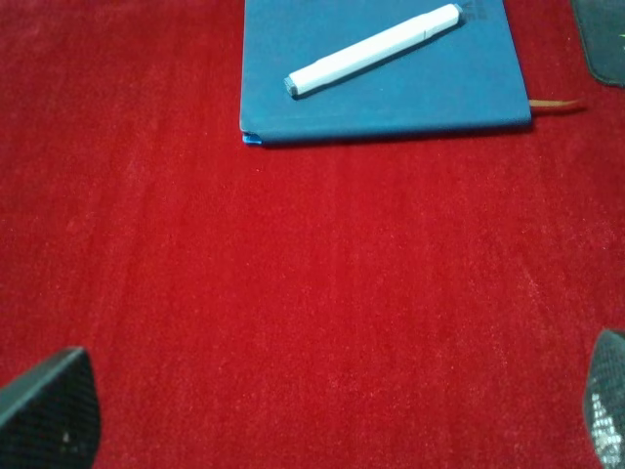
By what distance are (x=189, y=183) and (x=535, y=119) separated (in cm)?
25.6

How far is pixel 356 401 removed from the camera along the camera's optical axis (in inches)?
13.49

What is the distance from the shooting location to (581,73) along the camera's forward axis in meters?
0.457

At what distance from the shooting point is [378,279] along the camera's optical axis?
1.249 ft

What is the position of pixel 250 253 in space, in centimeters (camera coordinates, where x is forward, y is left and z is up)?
(39.7, 4.1, -1.5)

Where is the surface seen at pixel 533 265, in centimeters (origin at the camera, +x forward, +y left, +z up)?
(37.9, -14.1, -2.2)

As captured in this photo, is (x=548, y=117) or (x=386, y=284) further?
(x=548, y=117)

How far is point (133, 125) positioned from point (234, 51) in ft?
0.350

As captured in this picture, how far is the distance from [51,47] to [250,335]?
32.6cm

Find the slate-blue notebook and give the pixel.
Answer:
(391, 99)

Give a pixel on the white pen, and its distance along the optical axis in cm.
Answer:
(371, 49), 44.8 cm

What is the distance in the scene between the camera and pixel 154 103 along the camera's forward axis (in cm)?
47.5

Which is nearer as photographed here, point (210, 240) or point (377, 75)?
point (210, 240)

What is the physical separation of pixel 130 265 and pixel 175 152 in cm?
9.6

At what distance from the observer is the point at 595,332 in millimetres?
354

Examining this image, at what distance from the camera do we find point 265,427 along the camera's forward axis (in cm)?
33.9

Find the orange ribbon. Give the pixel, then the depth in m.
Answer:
(557, 103), 0.435 m

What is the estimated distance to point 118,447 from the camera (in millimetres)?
339

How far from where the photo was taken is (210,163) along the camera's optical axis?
439mm

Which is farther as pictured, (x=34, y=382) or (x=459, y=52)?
(x=459, y=52)
